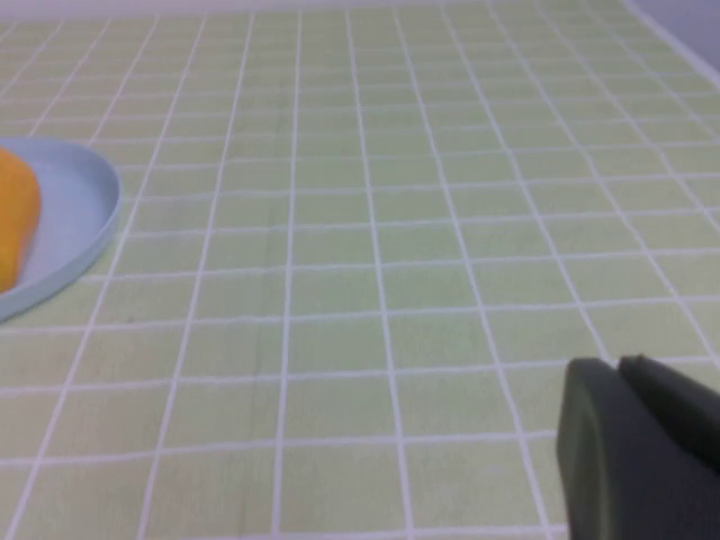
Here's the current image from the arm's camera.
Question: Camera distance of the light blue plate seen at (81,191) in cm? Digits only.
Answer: 43.8

